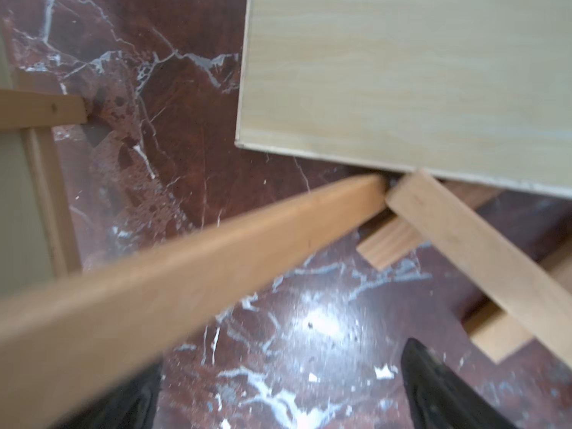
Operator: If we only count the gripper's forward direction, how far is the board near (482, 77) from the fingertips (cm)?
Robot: 6.1 centimetres.
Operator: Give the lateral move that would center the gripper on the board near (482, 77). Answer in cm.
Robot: 8.7 centimetres to the right.
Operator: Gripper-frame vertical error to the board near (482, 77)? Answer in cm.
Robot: 8.3 centimetres up.
